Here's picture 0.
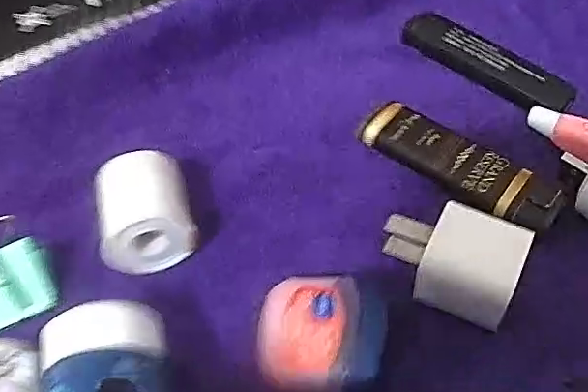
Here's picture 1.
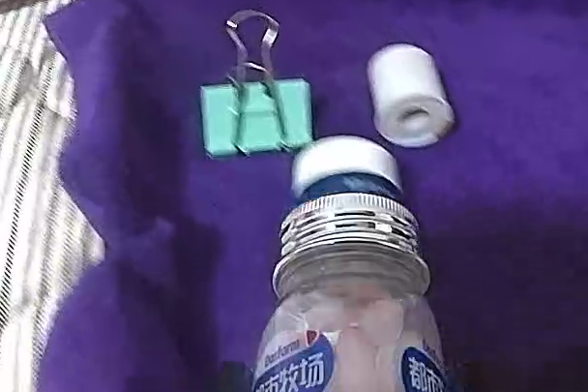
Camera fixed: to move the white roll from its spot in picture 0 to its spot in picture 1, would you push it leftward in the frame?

No.

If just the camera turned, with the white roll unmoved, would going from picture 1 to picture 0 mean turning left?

No.

